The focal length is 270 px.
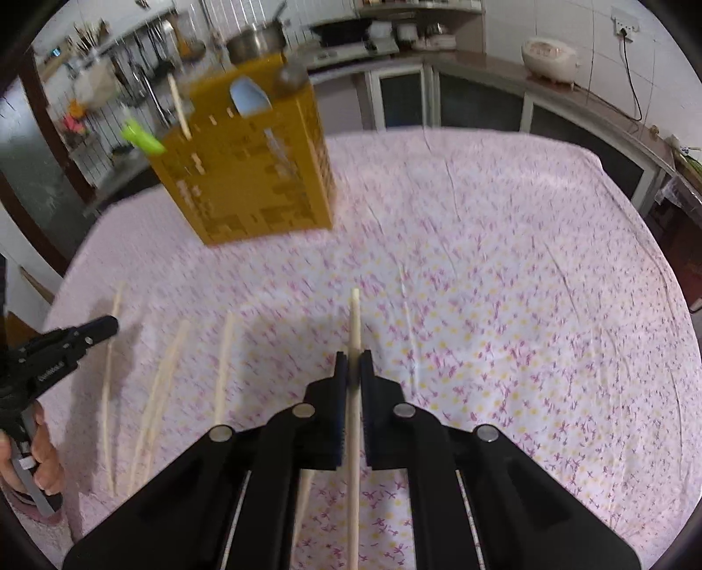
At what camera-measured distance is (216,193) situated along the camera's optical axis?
0.218m

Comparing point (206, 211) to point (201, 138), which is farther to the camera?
point (206, 211)

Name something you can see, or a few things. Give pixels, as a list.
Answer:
- rice cooker (551, 59)

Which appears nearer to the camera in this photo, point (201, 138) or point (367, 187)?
point (201, 138)

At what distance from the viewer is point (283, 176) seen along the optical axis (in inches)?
8.27

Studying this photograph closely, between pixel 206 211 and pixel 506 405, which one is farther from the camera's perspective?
pixel 206 211

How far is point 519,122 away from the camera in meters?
0.736

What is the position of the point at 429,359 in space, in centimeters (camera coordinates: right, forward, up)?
(5.2, 17.2, -4.8)

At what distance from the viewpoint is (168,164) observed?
185 millimetres

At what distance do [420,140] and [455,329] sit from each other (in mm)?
280

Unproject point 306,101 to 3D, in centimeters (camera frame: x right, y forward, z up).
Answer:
(-3.6, 17.7, 14.9)

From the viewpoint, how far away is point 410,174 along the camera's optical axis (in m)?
0.286

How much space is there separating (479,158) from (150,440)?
1.542ft

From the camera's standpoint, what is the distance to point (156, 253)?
28.8 cm

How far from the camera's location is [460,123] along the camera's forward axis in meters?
1.033

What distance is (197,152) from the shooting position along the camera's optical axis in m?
0.181

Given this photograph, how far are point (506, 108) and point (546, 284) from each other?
0.998m

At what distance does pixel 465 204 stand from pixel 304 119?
174 millimetres
